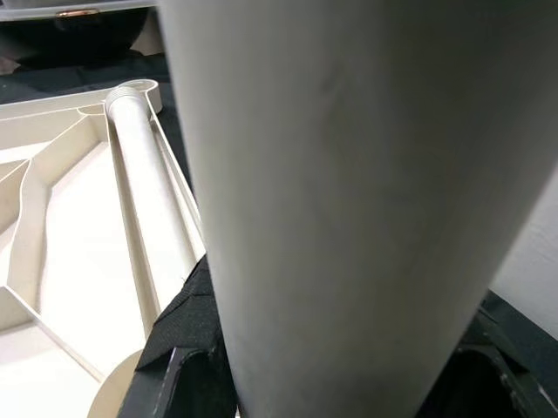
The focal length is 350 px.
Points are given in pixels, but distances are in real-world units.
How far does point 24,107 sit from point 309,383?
43.1cm

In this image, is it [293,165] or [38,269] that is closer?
[293,165]

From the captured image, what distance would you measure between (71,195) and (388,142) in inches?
12.29

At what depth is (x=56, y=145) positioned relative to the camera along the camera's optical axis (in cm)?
32.0

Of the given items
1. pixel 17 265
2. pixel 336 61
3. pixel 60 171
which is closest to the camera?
pixel 336 61

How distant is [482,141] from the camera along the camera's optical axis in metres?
0.046

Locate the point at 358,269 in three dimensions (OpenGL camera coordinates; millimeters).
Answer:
(12, -10, -54)

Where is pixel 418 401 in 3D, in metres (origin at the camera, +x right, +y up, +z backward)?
(0.024, -0.035, -0.062)

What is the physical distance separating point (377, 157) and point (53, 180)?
13.37 inches

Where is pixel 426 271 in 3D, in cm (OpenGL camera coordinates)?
(2.2, -1.0, -5.4)

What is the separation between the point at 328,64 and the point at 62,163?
34.9cm

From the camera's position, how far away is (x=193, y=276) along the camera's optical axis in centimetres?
7.8

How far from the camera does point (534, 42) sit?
0.042m

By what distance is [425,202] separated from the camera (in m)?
0.049

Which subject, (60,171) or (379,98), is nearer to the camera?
(379,98)

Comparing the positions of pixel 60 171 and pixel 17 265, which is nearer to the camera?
pixel 17 265

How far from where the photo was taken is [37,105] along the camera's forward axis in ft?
1.201

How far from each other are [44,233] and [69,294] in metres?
0.073

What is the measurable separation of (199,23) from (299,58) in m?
0.014

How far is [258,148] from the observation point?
0.161 feet

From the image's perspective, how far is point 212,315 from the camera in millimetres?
65

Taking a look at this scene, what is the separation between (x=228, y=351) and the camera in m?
0.062

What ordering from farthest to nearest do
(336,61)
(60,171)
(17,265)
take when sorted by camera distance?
(60,171)
(17,265)
(336,61)
